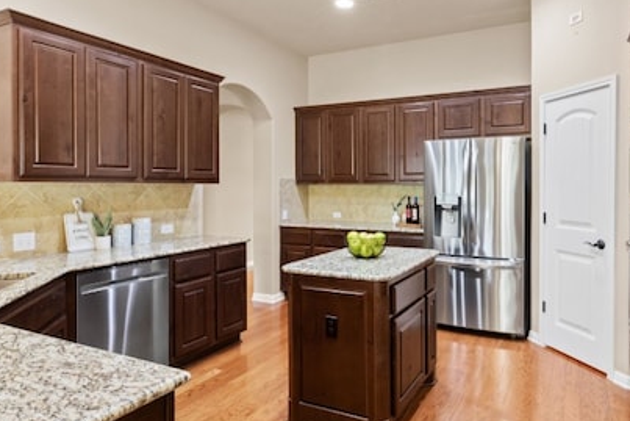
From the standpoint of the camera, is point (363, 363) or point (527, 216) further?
point (527, 216)

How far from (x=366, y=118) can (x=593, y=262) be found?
2.95 metres

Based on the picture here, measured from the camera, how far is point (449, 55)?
15.9ft

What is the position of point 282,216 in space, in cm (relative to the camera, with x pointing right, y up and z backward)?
(-36, -7, -538)

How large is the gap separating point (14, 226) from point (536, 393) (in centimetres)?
360

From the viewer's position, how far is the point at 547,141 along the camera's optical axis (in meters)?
3.37

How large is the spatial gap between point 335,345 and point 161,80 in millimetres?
2457

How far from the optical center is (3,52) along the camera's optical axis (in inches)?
111

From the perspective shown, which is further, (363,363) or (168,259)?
(168,259)

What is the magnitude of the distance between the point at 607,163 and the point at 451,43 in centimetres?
260

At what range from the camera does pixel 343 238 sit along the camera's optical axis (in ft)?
15.8

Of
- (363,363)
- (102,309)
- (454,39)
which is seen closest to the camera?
(363,363)

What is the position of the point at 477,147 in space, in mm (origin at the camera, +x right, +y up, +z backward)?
(1533, 587, -3863)

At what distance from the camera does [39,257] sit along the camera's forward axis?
3174 mm

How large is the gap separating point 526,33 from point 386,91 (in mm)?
1706

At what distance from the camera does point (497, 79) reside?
4.52 metres

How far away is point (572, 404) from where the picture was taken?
2.56 m

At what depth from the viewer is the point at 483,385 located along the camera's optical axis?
2.90 metres

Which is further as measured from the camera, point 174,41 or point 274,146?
point 274,146

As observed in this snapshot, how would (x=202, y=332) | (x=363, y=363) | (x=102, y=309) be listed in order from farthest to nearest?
(x=202, y=332)
(x=102, y=309)
(x=363, y=363)

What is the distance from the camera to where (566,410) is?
8.19 ft

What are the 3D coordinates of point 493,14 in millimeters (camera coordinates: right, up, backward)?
(1835, 2006, -4176)

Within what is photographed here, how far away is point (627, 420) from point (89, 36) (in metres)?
4.12
